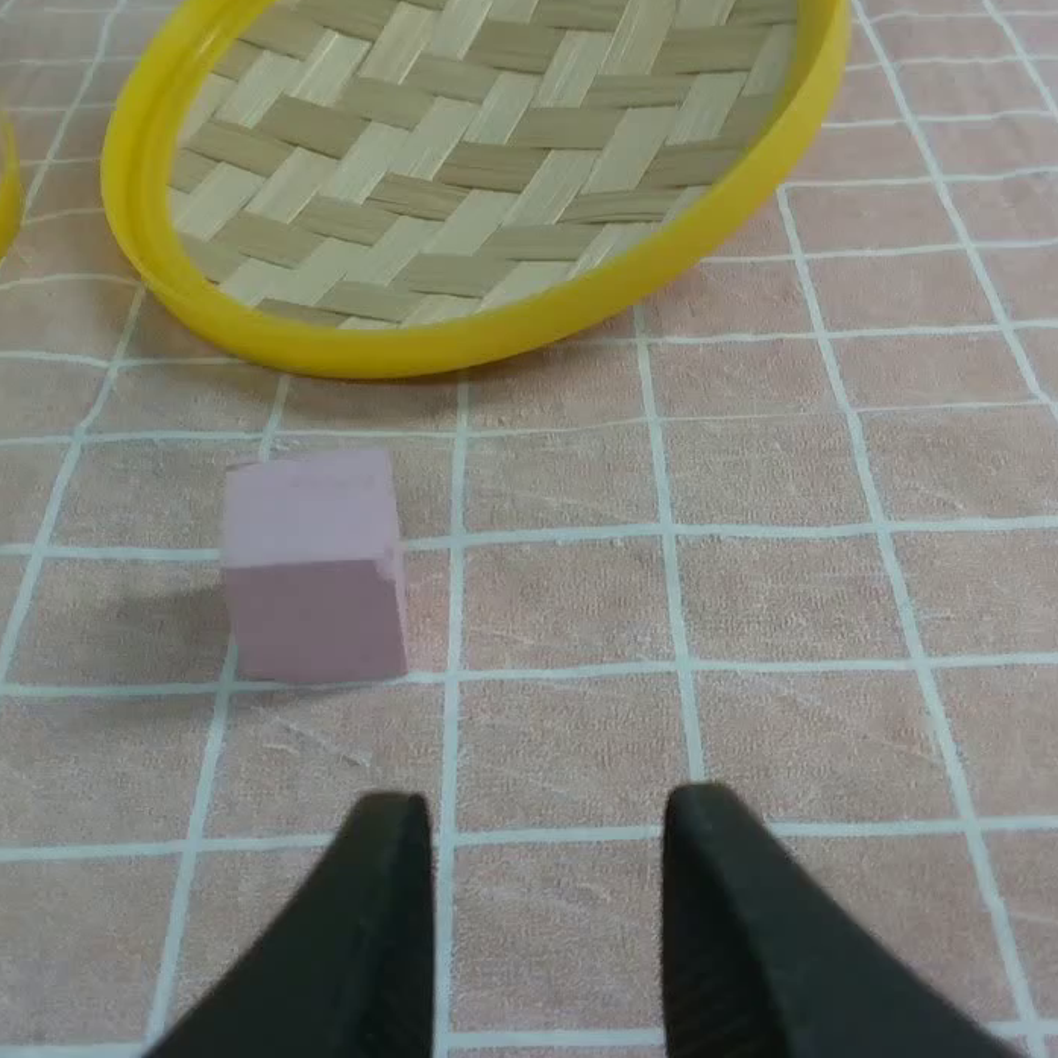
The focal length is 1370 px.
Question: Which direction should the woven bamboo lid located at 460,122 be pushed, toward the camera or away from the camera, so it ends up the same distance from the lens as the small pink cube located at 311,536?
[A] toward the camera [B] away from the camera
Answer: [A]

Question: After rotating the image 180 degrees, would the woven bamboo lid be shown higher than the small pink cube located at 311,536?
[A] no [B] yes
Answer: [A]

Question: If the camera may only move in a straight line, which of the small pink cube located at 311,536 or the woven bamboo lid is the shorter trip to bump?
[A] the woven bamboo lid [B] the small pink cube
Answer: [B]

